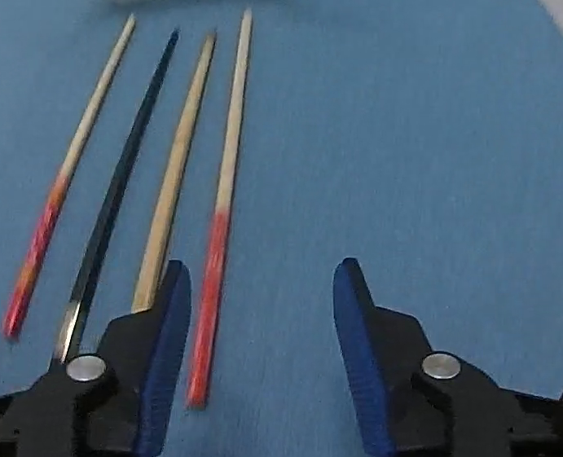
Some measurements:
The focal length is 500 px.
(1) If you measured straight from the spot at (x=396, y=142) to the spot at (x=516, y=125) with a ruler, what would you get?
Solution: 5.9 centimeters.
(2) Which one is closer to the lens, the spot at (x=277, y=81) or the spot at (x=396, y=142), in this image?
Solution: The spot at (x=396, y=142).
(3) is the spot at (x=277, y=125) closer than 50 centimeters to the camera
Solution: Yes.
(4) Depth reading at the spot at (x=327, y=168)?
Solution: 21.2 centimeters.
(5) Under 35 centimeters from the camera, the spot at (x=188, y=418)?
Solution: Yes.
